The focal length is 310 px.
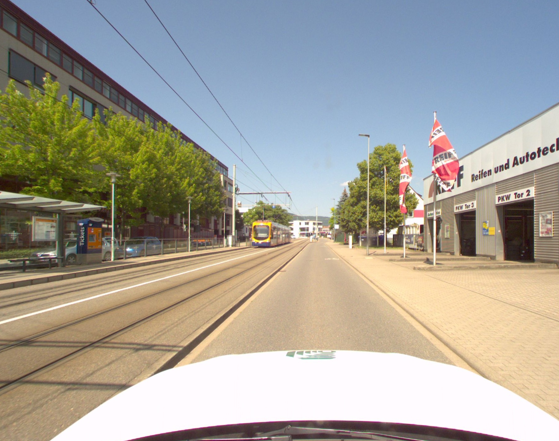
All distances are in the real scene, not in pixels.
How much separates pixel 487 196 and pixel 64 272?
66.7ft

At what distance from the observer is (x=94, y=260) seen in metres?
14.0

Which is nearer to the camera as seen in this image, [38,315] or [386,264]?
[38,315]

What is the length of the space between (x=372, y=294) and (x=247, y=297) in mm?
3124

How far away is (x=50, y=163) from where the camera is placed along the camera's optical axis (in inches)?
707

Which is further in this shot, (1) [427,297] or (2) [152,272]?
(2) [152,272]

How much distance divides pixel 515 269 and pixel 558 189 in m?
3.98

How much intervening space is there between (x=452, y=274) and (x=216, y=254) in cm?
1695

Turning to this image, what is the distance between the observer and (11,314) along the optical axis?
573 centimetres

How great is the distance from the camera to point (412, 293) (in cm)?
720

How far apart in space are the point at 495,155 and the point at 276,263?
13416 mm

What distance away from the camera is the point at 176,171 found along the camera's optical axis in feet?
99.0

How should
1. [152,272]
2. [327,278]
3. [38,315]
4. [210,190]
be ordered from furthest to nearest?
[210,190] > [152,272] > [327,278] > [38,315]

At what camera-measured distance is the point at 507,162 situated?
14.9 meters

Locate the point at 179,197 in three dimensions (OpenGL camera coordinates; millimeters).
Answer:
(-9751, 2175, -31659)

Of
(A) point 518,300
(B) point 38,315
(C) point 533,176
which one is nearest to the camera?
(B) point 38,315

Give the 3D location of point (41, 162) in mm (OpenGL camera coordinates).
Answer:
(-13326, 3215, -18847)

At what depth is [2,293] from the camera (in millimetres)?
7992

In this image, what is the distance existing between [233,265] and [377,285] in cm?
808

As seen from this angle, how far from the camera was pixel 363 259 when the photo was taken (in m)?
18.7

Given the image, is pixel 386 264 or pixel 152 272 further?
pixel 386 264

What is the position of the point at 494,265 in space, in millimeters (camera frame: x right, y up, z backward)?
(8939, -1857, -11854)

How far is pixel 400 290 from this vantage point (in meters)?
7.57
